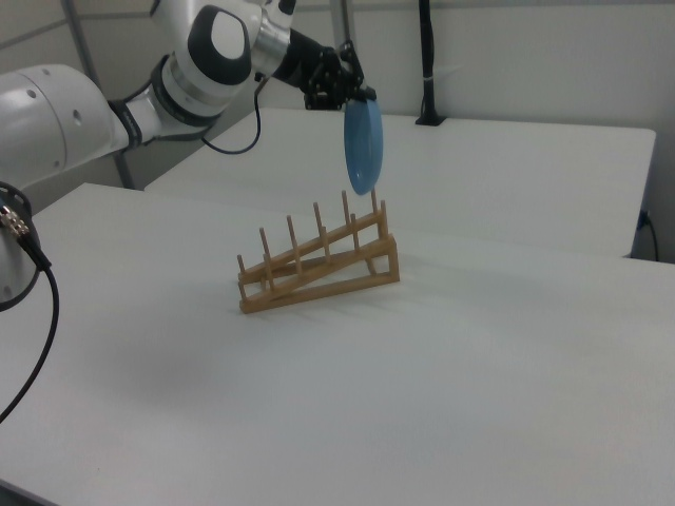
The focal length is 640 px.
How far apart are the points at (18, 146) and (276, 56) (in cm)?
40.8
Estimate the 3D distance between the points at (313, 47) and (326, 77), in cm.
5.0
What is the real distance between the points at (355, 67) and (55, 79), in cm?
46.5
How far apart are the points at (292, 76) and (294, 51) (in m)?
0.04
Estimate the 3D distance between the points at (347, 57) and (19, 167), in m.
0.51
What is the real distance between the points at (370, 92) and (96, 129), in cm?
48.1
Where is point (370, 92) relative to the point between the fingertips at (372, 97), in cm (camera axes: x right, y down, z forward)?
-0.4, -0.4, -1.8
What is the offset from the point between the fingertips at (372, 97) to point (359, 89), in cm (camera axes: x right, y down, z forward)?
-2.3, -0.7, -2.7
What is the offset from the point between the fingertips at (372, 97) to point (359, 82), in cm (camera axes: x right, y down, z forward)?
-2.3, -1.4, -3.6
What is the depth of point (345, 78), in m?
0.98
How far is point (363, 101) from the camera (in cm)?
103.6
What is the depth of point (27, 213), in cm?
59.2
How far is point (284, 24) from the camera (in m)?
0.90
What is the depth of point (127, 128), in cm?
81.7
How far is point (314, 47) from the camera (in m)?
0.94
